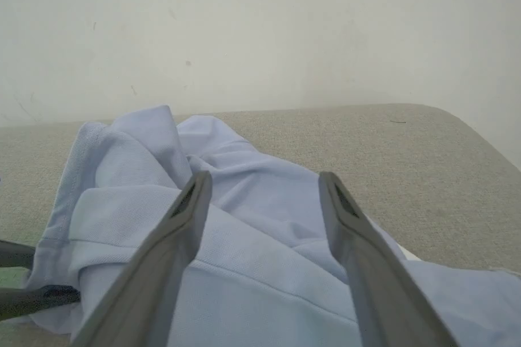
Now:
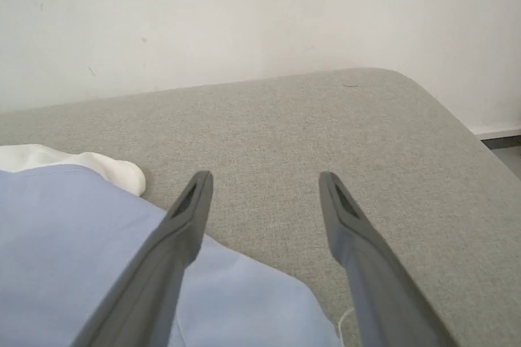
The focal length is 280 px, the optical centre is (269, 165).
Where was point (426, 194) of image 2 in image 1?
[496, 248]
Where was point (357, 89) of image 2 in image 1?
[406, 126]
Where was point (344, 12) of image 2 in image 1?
[389, 48]
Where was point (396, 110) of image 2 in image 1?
[451, 151]
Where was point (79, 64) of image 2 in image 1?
[123, 82]
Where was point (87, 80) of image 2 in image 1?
[128, 98]
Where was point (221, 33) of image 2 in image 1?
[264, 61]
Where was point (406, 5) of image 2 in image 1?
[452, 44]
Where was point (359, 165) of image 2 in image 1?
[419, 208]
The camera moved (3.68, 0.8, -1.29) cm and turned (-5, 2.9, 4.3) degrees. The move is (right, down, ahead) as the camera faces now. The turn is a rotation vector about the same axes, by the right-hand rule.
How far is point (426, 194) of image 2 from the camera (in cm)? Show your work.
Same point in image 1: (496, 248)
Lens distortion: too large to triangulate
Estimated depth ≈ 25.1 cm
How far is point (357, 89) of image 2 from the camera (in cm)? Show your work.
Same point in image 1: (406, 126)
Lens distortion: small
Without the rotation = (406, 126) rotated by (5, -2.9, -4.3) degrees = (387, 92)
Disparity in x = 387 - 357 = 30 px
Pixels from centre = 387 - 269 = 118 px
Depth = (focal length · move right - pixels from centre · move ahead) / disparity = (280 · 3.68 - 118 · (-1.29)) / 30 = (1030.4 - (-152.22)) / 30 = 1182.62 / 30 = 39.4 cm
